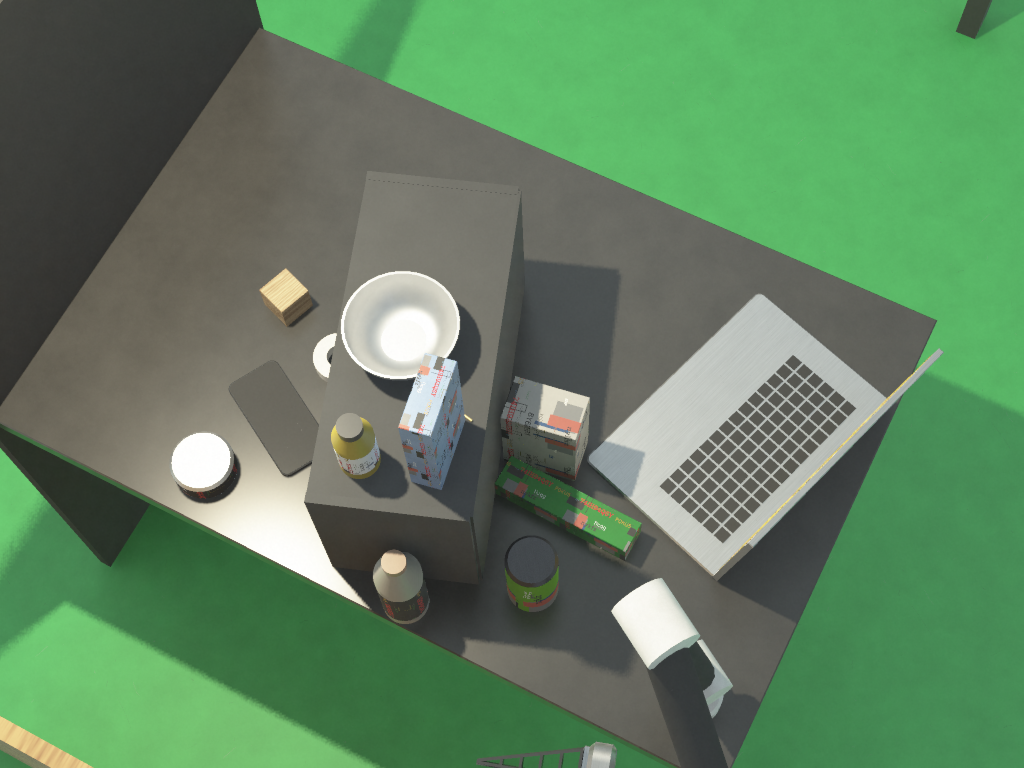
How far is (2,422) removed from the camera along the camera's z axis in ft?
7.234

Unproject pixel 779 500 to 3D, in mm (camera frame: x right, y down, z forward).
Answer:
(348, 151, 2120)

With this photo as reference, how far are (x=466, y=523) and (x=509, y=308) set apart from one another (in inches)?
12.44

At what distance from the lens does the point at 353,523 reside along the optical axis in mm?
1927

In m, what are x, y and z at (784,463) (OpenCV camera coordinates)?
(0.357, 0.104, 2.140)

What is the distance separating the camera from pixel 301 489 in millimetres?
2156

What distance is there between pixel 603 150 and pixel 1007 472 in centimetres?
95.5

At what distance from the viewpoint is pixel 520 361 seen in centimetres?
222.0

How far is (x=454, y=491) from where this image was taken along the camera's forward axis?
1.877 metres

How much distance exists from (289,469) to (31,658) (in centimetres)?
86.9

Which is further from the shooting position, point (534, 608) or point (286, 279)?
point (286, 279)

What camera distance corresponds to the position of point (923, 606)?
2.756m

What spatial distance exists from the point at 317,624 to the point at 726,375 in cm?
94.6

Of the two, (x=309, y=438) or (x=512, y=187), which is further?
(x=309, y=438)

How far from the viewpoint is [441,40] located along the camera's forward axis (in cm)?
322.9

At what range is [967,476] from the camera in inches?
112.01

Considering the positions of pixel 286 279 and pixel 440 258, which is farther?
pixel 286 279
